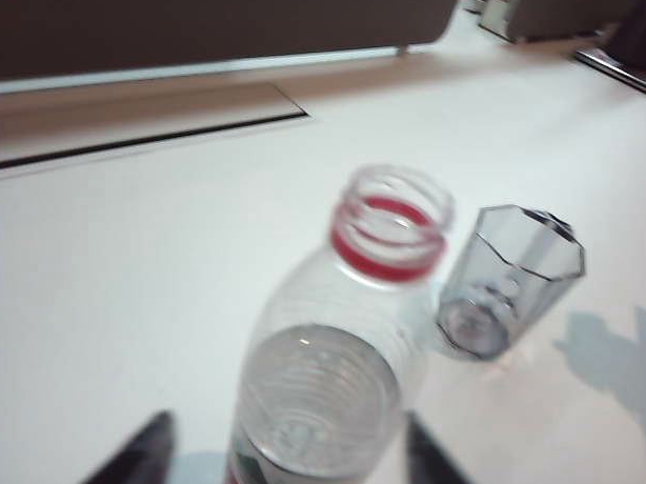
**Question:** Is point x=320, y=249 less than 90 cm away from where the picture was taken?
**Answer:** Yep

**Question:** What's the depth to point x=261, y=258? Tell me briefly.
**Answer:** The depth of point x=261, y=258 is 41.6 cm.

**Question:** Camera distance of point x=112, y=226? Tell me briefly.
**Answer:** Along the camera's viewing axis, point x=112, y=226 is 41.0 cm out.

